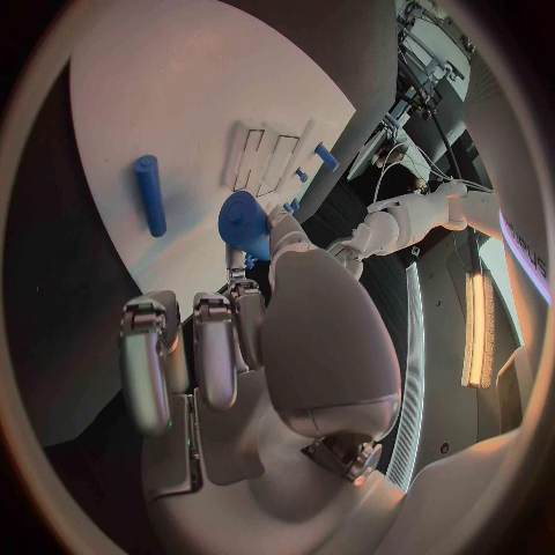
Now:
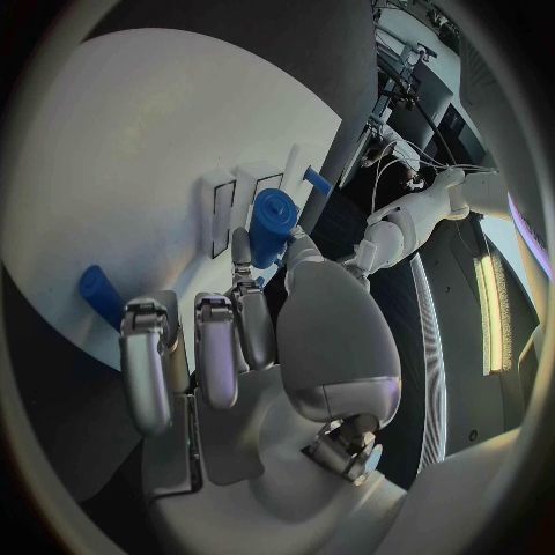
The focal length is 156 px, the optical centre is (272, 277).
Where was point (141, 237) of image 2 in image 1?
[186, 150]
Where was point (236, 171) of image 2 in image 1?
[264, 124]
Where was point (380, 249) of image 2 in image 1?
[376, 235]
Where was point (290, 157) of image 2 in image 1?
[306, 129]
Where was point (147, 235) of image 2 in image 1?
[190, 150]
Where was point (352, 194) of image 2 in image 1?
[357, 188]
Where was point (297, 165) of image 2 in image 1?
[311, 137]
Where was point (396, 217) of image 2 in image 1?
[394, 211]
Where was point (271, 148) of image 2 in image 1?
[292, 116]
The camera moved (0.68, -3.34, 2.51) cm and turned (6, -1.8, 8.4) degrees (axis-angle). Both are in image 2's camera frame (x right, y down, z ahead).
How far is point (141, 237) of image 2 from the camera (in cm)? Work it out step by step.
Match in image 1: (186, 150)
Lens distortion: too large to triangulate
Estimated depth ≈ 6.7 cm
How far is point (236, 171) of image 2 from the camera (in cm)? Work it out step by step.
Match in image 1: (264, 124)
Lens distortion: too large to triangulate
Estimated depth ≈ 10.1 cm
